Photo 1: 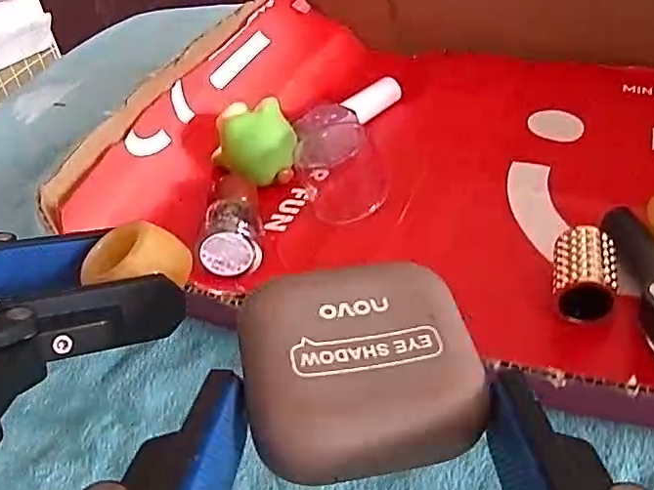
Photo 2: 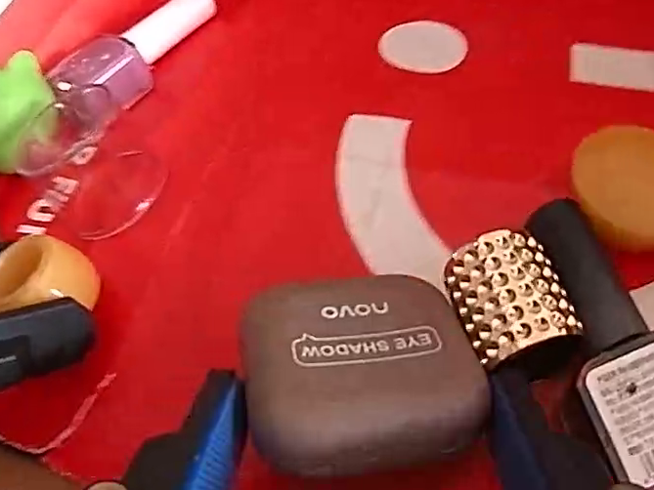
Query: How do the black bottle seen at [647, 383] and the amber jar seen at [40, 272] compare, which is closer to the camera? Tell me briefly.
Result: The black bottle, I think.
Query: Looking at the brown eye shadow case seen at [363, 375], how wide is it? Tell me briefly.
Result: Probably around 4.6 cm.
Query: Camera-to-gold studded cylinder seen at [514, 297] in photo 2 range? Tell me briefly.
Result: 12.8 cm from the camera.
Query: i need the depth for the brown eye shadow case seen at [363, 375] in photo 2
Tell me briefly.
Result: Maybe 10.9 cm.
